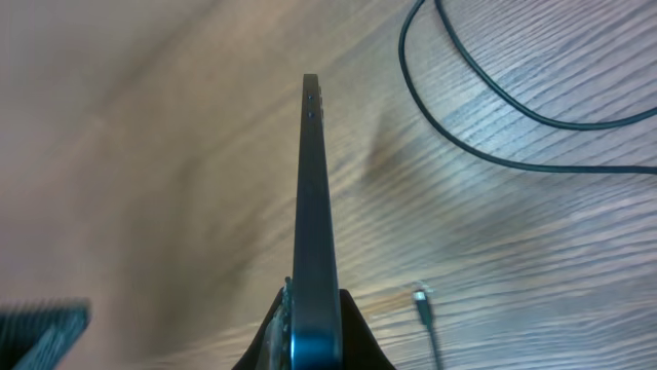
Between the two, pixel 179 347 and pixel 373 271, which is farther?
pixel 179 347

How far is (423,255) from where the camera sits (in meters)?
0.29

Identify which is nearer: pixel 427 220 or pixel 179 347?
pixel 427 220

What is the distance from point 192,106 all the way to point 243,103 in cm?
8.2

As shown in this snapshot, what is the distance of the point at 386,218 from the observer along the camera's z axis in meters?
0.30

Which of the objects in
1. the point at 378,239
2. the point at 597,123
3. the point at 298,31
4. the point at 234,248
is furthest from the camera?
the point at 234,248

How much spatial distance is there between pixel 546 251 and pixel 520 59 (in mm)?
149

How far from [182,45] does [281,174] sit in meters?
0.23

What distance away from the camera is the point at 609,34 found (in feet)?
0.77

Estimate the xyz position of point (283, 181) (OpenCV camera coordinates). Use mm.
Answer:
(-44, -2, 353)

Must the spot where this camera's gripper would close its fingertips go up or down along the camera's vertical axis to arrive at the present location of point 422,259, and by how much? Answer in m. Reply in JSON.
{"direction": "down", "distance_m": 0.031}

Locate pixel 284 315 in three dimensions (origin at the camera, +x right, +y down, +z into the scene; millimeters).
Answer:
(-9, 30, 75)

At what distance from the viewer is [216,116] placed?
1.304 feet

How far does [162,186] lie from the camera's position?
1.438 ft

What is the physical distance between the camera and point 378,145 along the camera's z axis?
30.8 centimetres

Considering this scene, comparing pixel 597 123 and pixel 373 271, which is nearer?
pixel 597 123

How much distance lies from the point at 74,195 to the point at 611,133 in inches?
26.68

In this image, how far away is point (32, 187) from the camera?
592 millimetres

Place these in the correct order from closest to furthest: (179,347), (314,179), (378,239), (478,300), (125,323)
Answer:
(314,179) → (478,300) → (378,239) → (179,347) → (125,323)

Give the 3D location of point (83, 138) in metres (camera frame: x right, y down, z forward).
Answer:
(-0.382, -0.071, 0.522)

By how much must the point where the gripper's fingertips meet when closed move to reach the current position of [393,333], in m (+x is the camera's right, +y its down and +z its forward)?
(0.062, 0.100, 0.204)

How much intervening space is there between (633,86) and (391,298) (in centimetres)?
24.0

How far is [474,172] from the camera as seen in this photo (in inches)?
10.68

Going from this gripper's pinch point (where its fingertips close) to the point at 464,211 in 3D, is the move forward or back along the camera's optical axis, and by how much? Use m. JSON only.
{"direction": "forward", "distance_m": 0.180}

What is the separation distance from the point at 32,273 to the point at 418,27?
735 millimetres

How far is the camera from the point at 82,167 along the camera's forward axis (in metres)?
0.52

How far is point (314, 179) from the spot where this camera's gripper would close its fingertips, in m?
0.04
